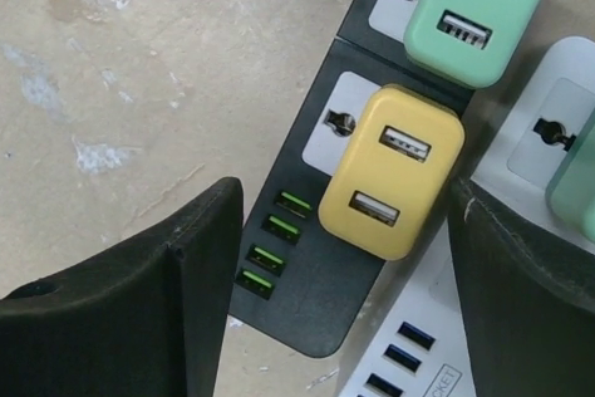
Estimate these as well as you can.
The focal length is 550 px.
**Which half, bottom or top, does the yellow square plastic USB plug occupy after the frame is given a three-quarter turn clockwise?**
top

**From the camera's view, which side of the yellow square plastic USB plug should you push, left or right, to slide it away from the black power strip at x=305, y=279?**
left

**Which of the black power strip or the yellow square plastic USB plug sits with a smaller gap to the image's upper border?**
the yellow square plastic USB plug

